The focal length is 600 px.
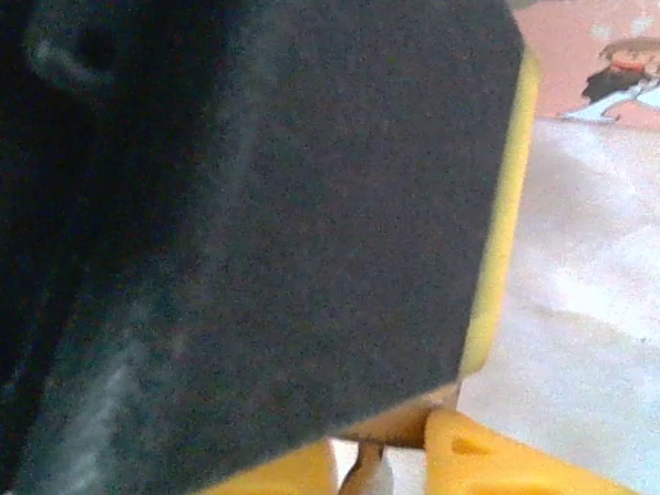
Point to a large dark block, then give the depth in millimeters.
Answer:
(236, 180), 36 millimeters

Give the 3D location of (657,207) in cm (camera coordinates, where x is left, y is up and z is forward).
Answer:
(-8.2, 1.0, 14.4)

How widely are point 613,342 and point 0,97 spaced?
0.449ft

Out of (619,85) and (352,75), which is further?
(619,85)

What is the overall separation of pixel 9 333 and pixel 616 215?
140 millimetres

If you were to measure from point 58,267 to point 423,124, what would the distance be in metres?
0.029

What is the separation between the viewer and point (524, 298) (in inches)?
5.54

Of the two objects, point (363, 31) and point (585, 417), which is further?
point (585, 417)

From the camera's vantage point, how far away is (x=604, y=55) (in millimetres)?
117

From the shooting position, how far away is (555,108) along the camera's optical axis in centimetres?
14.4

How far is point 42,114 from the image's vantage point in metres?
0.036

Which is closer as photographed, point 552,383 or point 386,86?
point 386,86

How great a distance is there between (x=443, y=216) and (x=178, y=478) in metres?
0.029

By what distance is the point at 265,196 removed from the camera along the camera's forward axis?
3.8 cm

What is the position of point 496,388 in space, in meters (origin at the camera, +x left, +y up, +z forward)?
(-0.038, -0.032, 0.137)

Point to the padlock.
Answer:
(400, 419)

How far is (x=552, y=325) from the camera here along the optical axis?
13.9 centimetres

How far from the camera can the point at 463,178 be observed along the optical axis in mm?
54

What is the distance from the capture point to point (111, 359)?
3.6cm
